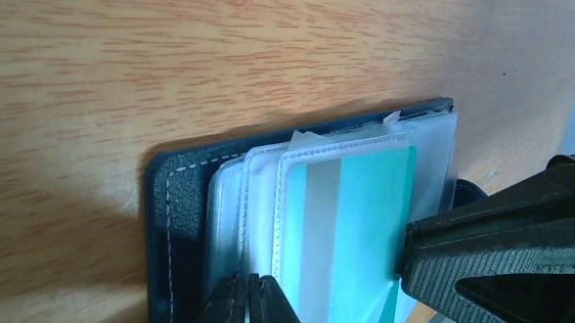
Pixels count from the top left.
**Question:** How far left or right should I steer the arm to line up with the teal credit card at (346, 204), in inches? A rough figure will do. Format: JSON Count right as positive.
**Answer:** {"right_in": 1}

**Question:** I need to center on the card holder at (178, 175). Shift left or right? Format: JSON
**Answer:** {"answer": "left"}

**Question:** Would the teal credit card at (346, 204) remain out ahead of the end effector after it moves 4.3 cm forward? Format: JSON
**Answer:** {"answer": false}

